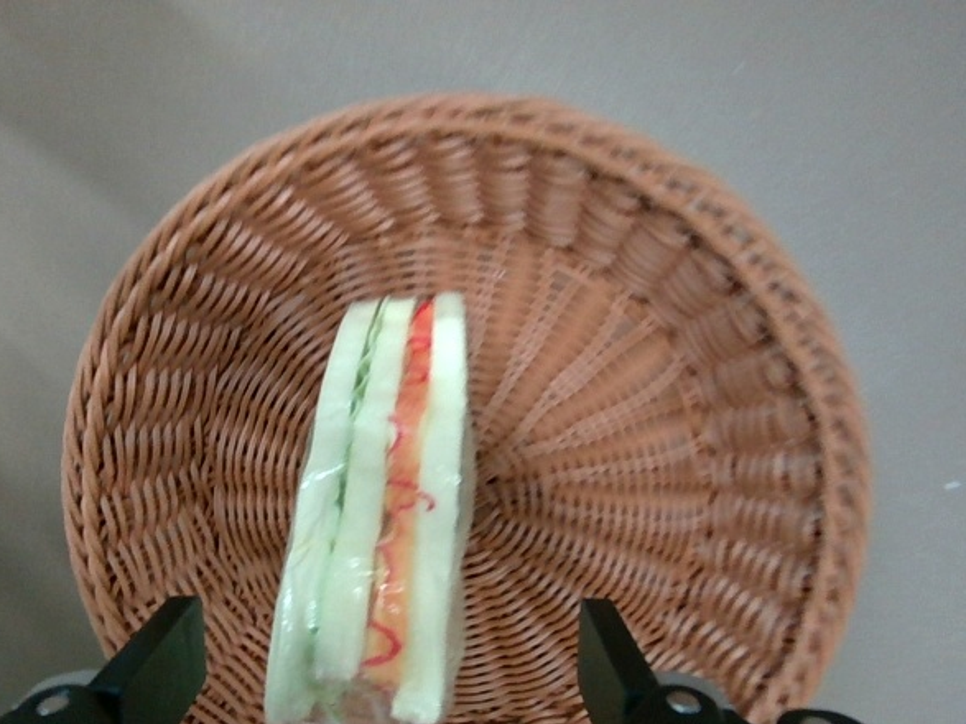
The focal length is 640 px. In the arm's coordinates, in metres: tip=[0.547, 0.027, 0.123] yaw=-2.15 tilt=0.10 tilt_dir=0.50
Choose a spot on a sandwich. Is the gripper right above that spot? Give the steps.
Sandwich: pixel (382, 512)
Spot straight below the gripper: (404, 586)
Gap right in the image: about -0.009 m
Gap up in the image: about 0.017 m
Image right, in the arm's axes = (cos(yaw), sin(yaw)) = (cos(-2.15), sin(-2.15)) = (-0.547, -0.837)
Image up, in the arm's axes = (-sin(yaw), cos(yaw)) = (0.837, -0.547)
Move = gap right * image right + gap up * image up = -0.009 * (-0.547, -0.837) + 0.017 * (0.837, -0.547) = (0.019, -0.002) m
Goal = tip + move = (0.547, 0.027) + (0.019, -0.002) = (0.566, 0.025) m
Length of the move = sqrt(0.019^2 + (-0.002)^2) = 0.019 m
Lined up (within 0.02 m)? 0.019 < 0.02, so yes
